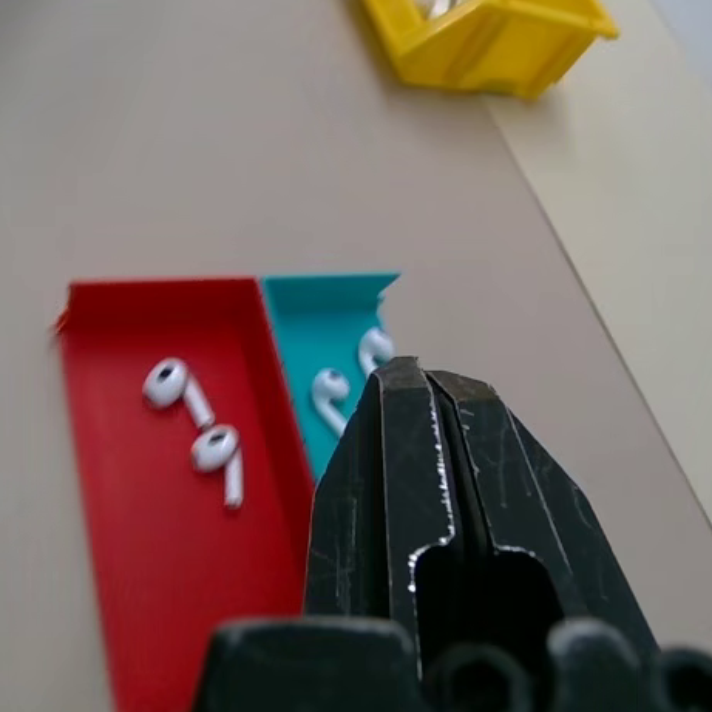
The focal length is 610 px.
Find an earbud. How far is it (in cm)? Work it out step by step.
Position in the image: (170, 383)
Endpoints: (162, 408), (198, 384)
Size in the image = √((198 − 162)² + (408 − 384)²) = 43 px
Physical size ≈ 1.6 cm
Distance = focal length × physical size / size in the image = 610 × 1.6 / 43 = 22.7 cm
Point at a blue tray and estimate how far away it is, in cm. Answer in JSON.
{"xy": [322, 314], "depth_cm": 28.5}
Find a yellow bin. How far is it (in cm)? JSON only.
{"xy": [507, 40], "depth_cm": 39.5}
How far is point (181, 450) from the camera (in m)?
0.23
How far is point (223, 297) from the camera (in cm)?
24.6
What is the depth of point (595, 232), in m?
0.43
